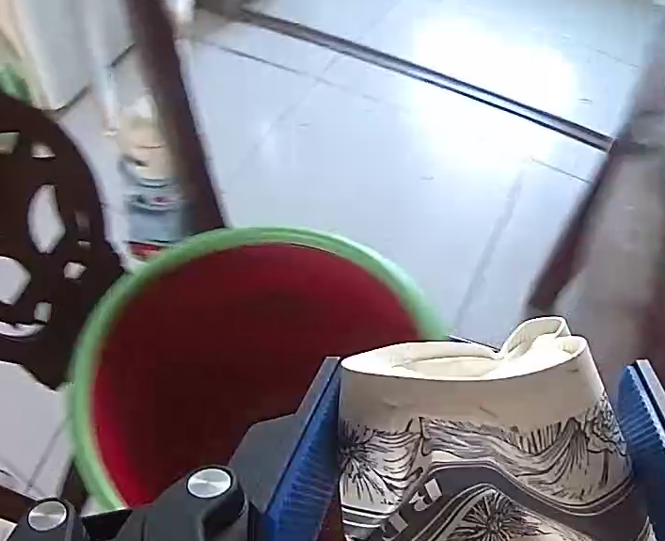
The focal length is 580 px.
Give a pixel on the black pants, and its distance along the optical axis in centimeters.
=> I don't see the black pants anywhere in the frame.
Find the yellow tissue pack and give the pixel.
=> I can't tell, because I don't see any yellow tissue pack.
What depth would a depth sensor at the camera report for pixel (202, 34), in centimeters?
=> 160 centimeters
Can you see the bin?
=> yes
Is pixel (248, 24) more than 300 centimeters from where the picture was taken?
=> no
